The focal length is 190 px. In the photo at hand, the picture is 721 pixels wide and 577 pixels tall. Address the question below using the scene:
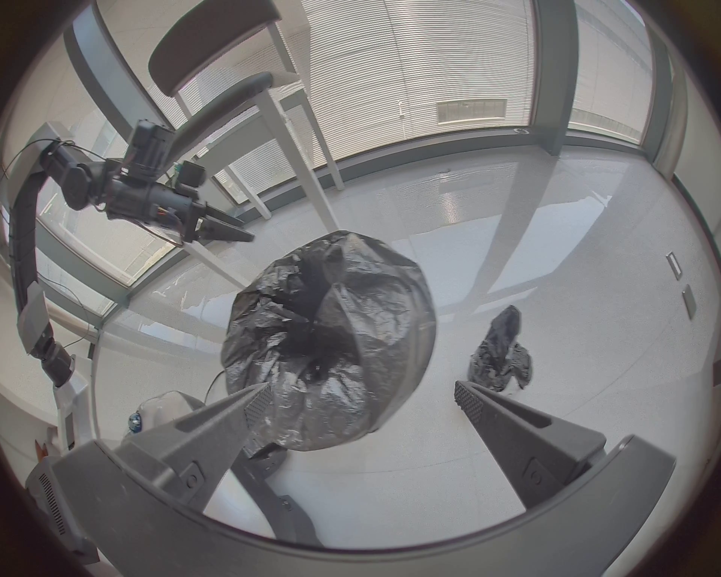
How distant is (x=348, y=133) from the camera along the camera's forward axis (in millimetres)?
628

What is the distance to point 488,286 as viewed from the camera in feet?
1.288

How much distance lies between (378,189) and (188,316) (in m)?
0.902

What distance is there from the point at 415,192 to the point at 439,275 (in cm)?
32.8

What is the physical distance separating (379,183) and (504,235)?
456mm

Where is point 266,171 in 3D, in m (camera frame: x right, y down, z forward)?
(-0.385, -0.483, 0.682)

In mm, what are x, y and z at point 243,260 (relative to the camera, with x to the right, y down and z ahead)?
(-447, -108, 676)

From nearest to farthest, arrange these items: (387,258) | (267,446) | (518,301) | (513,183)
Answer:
(387,258) → (267,446) → (518,301) → (513,183)

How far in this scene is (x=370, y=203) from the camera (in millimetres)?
623

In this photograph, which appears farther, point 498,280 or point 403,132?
point 403,132

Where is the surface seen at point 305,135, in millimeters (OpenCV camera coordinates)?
(-200, -556, 582)

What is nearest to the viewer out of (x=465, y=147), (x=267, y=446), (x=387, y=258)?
(x=387, y=258)

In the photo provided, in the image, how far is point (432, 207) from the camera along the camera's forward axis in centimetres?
54.4

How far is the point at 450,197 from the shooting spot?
54.4cm

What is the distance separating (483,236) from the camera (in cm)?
45.2

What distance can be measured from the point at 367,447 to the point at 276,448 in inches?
6.94

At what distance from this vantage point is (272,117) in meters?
0.202

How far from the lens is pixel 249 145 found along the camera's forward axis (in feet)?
0.750

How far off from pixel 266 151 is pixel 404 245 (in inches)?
25.51

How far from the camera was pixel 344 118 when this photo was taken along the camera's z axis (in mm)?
573

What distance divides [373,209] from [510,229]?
0.416 meters

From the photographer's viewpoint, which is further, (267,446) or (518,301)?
(518,301)

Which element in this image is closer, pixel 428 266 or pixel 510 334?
pixel 510 334
